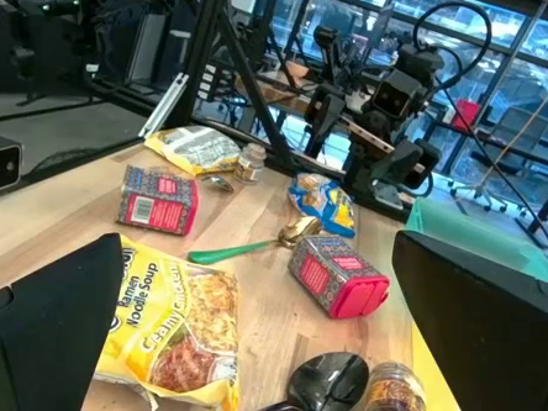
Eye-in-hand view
Prompt: How wide is the red packet at pixel (157, 207) from the gripper's point of view in mm?
Response: Around 77 mm

Prompt: depth of the ramen packet at pixel (320, 199)
Give it in mm.
Response: Around 591 mm

